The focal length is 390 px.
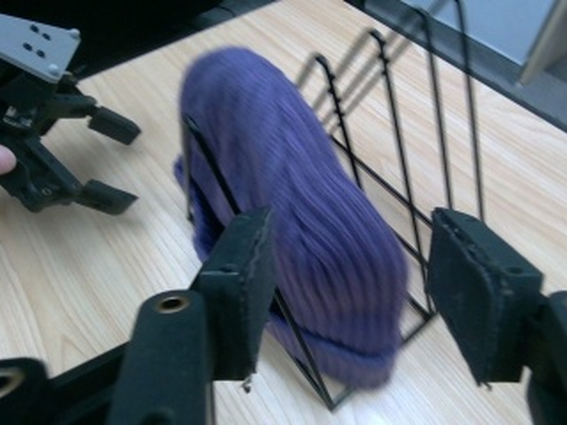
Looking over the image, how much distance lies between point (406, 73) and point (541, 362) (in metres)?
0.426

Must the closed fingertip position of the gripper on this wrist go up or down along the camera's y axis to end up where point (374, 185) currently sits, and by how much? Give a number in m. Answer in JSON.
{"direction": "up", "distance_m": 0.031}

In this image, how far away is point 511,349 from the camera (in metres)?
0.069

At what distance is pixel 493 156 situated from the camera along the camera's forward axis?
355 mm

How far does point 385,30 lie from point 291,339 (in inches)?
16.62

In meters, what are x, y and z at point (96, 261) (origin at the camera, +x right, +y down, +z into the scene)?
(-0.148, 0.039, 0.321)

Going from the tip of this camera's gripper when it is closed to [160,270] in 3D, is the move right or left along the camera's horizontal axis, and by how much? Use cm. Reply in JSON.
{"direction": "left", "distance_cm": 11.5}

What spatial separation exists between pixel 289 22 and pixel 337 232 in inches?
17.21

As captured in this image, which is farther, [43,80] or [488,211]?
[488,211]

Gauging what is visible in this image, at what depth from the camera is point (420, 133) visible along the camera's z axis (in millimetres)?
378

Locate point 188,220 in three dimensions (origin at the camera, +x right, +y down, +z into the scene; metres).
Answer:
(-0.080, 0.007, 0.337)

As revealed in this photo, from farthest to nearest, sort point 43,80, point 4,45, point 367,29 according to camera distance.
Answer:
point 367,29 > point 43,80 > point 4,45

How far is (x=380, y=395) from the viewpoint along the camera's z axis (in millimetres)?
246

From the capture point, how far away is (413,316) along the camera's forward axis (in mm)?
272

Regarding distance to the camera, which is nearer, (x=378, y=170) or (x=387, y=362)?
(x=387, y=362)

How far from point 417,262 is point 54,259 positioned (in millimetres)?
291

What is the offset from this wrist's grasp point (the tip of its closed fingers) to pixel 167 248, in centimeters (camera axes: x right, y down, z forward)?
(-11.2, 2.3, 21.1)

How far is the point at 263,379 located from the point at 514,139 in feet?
1.069

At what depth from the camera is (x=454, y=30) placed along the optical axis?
54.31 inches

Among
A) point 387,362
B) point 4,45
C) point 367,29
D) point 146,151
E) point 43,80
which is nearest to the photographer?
point 387,362

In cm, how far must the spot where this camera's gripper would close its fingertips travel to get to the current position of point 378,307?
7.6

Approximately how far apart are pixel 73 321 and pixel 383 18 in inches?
66.86

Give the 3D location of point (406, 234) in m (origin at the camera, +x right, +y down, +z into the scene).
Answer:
(0.103, 0.018, 0.313)

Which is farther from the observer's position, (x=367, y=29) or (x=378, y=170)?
(x=367, y=29)

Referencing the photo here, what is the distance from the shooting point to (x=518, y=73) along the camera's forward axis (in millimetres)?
1261

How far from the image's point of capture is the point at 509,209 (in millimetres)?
319

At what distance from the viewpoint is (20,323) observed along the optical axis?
295mm
